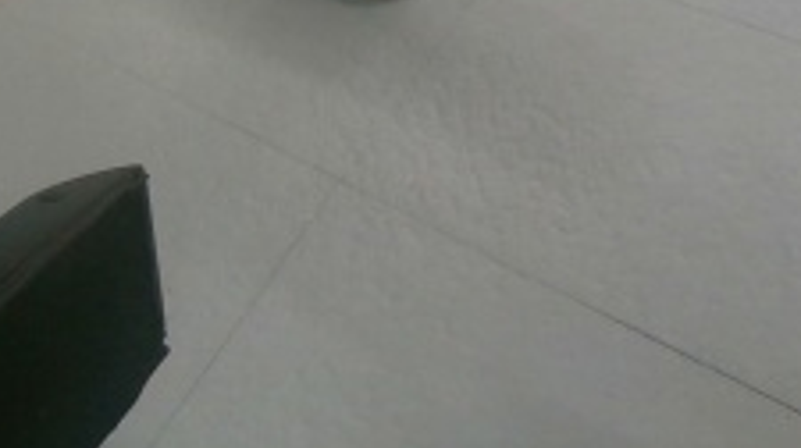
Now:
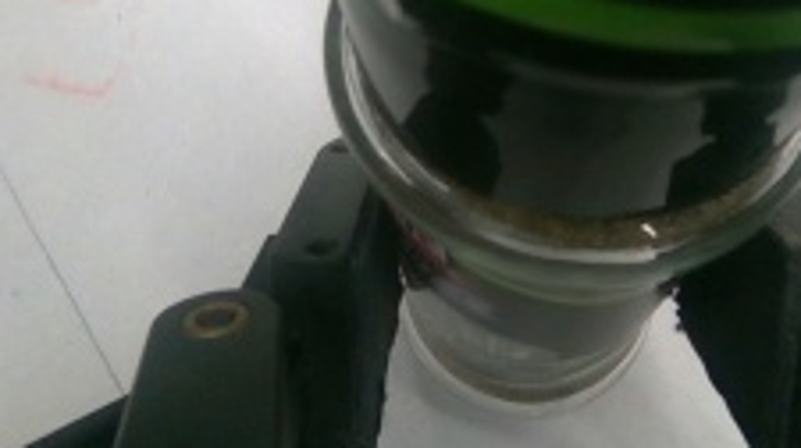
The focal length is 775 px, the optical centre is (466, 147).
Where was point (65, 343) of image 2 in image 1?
out of view
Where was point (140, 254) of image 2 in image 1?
out of view
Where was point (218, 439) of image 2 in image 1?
on the gripper
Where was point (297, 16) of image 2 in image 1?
out of view
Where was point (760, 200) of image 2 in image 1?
out of view
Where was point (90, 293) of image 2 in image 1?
out of view
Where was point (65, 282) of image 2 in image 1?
out of view
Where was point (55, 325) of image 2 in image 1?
out of view
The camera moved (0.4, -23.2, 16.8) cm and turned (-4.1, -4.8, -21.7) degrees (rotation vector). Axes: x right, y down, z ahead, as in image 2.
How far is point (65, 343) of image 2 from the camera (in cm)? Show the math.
In image 1: out of view, so can't triangulate
Depth ≈ 13.4 cm
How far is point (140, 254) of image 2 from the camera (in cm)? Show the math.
In image 1: out of view, so can't triangulate
Depth ≈ 14.1 cm
